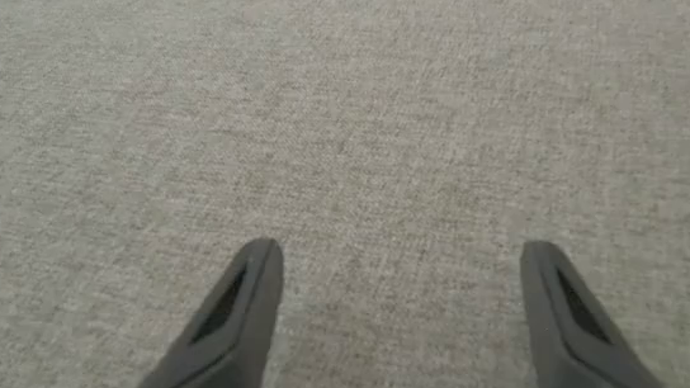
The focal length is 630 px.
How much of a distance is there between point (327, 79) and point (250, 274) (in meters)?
0.099

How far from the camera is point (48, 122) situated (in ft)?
0.621

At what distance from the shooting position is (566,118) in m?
0.156

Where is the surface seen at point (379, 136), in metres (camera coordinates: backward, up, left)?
(-0.163, 0.015, -0.009)

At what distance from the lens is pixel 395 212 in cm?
13.9

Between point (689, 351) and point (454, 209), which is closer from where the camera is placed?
point (689, 351)

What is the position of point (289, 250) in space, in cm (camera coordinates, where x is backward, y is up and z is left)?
(-13.4, -1.2, 1.2)

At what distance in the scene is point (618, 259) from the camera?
11.7cm

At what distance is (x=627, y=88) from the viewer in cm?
16.3

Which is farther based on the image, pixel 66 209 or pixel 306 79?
pixel 306 79

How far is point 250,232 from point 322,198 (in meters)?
0.018

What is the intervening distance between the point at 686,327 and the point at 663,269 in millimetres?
14

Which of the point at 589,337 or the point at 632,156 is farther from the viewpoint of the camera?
the point at 632,156

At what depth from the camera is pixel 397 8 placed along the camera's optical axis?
222 millimetres

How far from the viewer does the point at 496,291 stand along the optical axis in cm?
11.7

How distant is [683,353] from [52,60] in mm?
210

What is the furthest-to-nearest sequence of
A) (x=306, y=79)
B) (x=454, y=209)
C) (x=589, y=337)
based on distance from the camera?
(x=306, y=79)
(x=454, y=209)
(x=589, y=337)

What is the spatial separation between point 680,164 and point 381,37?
10.4 cm

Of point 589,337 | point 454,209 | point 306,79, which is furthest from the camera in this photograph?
point 306,79

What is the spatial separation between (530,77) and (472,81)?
16 millimetres

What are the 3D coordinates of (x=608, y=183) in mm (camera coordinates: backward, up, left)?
(-135, 3, -58)

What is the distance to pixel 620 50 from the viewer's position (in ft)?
0.589

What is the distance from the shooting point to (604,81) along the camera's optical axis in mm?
167
